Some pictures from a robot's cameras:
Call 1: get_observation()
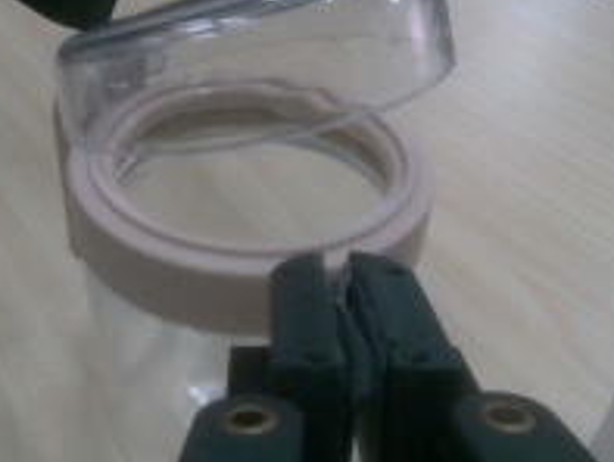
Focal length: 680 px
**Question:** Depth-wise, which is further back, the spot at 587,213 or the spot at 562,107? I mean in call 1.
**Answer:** the spot at 562,107

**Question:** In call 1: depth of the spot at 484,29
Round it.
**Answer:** 46 cm

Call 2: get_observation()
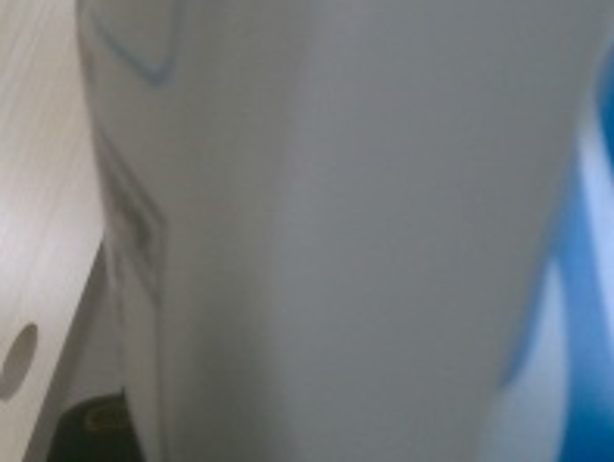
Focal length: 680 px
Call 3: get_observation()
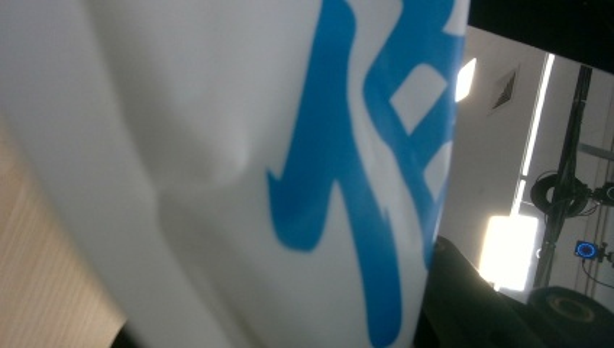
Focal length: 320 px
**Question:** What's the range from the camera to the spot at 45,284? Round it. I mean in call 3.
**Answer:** 19 cm

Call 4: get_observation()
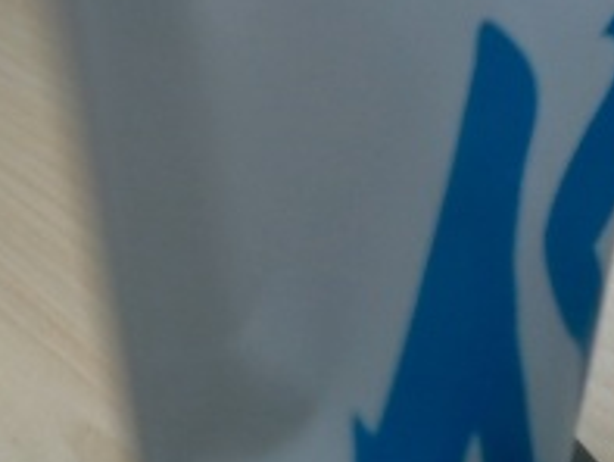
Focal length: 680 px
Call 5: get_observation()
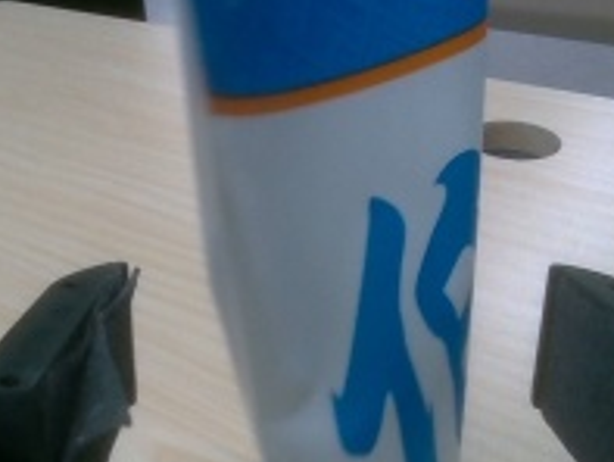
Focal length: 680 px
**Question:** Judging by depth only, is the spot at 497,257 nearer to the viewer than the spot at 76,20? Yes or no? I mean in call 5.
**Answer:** yes

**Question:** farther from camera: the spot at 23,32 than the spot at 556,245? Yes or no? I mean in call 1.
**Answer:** yes

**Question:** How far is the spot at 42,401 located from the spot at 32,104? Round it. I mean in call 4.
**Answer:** 17 cm

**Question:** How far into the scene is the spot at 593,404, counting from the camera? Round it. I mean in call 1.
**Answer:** 22 cm

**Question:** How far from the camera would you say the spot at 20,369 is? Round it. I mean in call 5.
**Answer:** 7 cm

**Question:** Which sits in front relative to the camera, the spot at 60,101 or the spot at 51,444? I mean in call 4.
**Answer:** the spot at 51,444

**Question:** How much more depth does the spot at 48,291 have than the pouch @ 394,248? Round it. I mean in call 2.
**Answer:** 37 cm

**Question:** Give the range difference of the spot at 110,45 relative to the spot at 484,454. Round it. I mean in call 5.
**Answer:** 32 cm

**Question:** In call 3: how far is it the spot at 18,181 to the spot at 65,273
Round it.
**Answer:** 8 cm

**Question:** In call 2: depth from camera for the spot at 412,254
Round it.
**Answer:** 5 cm

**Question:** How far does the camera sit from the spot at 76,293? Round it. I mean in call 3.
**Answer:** 23 cm

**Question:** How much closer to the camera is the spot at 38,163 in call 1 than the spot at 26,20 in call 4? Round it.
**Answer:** 8 cm

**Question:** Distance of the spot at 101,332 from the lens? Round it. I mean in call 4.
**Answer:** 19 cm

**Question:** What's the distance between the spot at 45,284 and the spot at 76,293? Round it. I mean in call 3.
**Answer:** 4 cm

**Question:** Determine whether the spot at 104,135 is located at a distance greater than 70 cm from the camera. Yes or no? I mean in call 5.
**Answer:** no

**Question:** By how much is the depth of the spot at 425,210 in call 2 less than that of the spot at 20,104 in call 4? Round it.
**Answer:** 25 cm

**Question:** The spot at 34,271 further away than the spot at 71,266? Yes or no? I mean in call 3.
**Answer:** no

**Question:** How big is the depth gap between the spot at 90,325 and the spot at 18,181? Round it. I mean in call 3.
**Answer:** 10 cm

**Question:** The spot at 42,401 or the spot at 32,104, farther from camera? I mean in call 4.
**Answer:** the spot at 32,104

